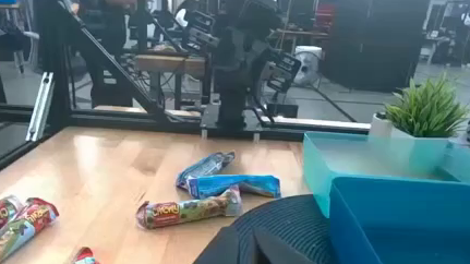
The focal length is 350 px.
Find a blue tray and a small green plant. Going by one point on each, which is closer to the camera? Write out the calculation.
Blue tray: pixel (438, 235), depth ~ 43.7 cm
Small green plant: pixel (426, 115), depth ~ 58.2 cm
Comparison: 43.7 < 58.2
Closer: blue tray
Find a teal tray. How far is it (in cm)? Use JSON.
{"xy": [353, 155], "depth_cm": 61.0}
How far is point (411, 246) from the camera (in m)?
0.42
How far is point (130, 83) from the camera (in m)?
0.72
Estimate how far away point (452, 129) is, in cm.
59.0
